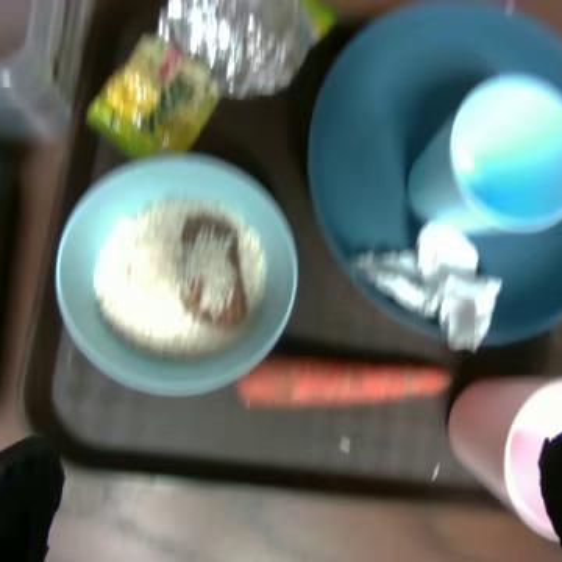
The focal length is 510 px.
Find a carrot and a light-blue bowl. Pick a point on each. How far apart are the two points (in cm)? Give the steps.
Carrot: pixel (291, 383), depth ≈ 28.3 cm
Light-blue bowl: pixel (186, 177), depth ≈ 27.7 cm
Gap in the image plane ≈ 12.7 cm
Depth gap = 28.3 − 27.7 = 0.6 cm
Distance = √(gap in the image plane² + depth gap²) = √(12.7² + 0.6²) = 12.7 cm
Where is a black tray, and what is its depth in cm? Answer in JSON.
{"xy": [117, 428], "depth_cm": 29.3}
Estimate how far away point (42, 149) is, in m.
0.29
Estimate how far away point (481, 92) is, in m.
0.25
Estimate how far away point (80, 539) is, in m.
0.29
